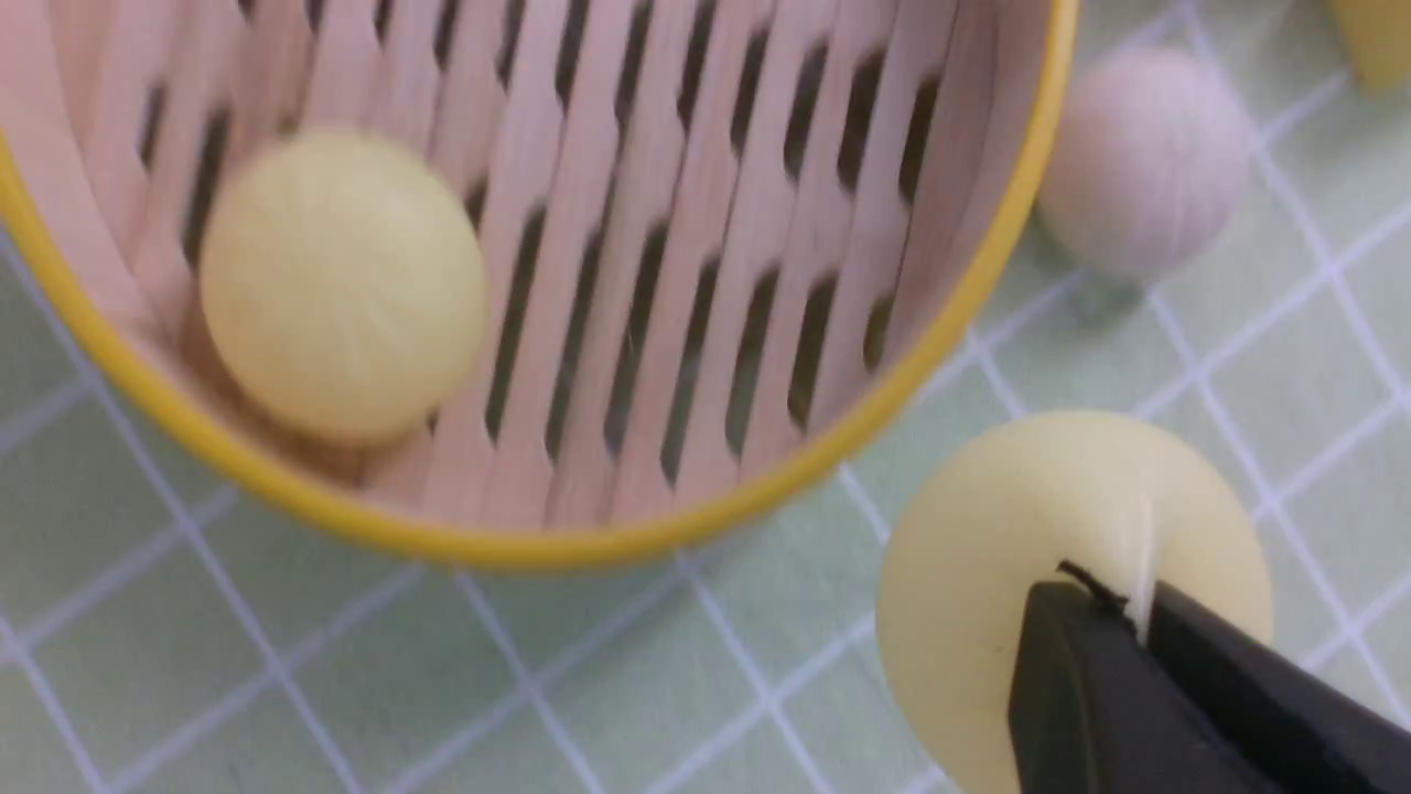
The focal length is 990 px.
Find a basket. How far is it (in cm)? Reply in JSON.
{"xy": [742, 167], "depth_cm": 24.0}
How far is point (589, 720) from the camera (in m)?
0.255
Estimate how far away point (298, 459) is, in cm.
21.0
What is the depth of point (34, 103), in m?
0.196
